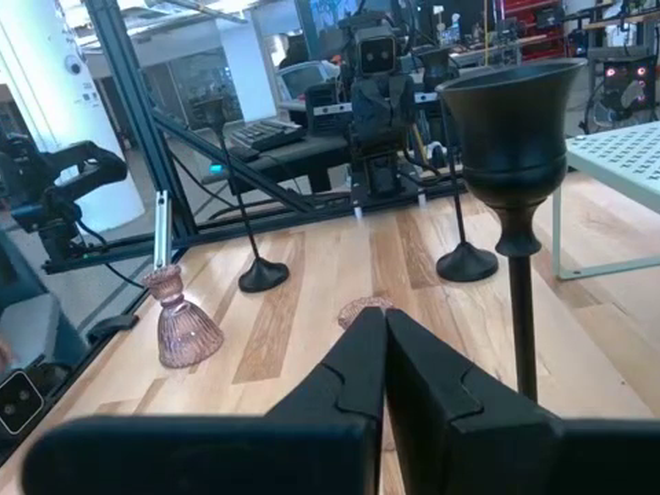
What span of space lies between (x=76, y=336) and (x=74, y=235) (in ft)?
0.992

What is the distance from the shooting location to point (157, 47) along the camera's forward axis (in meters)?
3.704

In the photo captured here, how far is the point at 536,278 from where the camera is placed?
1.439ft

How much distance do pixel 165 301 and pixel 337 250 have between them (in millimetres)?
248

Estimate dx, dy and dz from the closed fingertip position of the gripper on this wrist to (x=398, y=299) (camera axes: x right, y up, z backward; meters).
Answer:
(0.057, -0.035, -0.356)

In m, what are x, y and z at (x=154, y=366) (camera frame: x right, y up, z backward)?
(-0.176, -0.120, -0.454)

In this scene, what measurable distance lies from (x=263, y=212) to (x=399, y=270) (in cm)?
35.4

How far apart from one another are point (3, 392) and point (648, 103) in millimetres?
3804

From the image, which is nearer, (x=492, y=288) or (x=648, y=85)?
(x=492, y=288)

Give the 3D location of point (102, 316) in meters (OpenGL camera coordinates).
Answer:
(-0.298, -0.091, -0.593)

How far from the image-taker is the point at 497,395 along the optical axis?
0.064m

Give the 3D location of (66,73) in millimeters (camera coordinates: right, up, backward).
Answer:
(-1993, 1316, -3428)

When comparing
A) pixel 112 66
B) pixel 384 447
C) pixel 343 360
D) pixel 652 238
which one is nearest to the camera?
pixel 343 360

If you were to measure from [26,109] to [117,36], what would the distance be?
3450 mm

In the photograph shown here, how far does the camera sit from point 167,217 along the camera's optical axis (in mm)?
716

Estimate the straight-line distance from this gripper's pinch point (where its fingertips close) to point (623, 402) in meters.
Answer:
0.260

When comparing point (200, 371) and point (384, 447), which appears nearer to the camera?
point (384, 447)

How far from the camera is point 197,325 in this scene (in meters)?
0.455

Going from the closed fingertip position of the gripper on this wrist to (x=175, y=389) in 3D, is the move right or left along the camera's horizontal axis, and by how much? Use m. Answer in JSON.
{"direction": "left", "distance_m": 0.154}

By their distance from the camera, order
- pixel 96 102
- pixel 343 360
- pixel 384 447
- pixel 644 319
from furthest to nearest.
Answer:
pixel 96 102
pixel 644 319
pixel 384 447
pixel 343 360

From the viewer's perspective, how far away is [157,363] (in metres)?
0.455

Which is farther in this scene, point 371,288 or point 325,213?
point 325,213

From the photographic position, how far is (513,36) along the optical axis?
435.5cm

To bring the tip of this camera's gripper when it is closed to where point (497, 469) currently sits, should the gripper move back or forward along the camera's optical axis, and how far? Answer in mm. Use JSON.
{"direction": "back", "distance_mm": 63}

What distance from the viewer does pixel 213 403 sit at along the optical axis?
0.378 metres

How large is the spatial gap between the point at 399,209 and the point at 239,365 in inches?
15.16

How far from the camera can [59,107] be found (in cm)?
346.6
